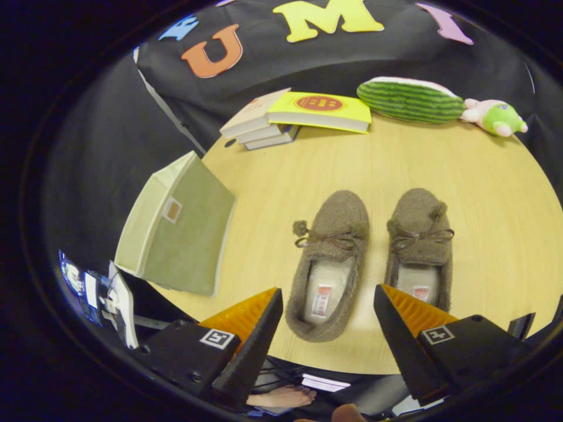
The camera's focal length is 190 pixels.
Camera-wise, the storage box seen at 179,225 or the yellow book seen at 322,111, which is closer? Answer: storage box
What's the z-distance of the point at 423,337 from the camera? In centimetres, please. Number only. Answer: 4.9
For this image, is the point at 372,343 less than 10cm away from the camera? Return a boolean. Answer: False
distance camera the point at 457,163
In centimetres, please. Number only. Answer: 25.5
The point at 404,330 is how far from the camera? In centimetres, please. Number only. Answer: 6.5
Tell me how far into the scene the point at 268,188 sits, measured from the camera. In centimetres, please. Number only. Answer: 44.5
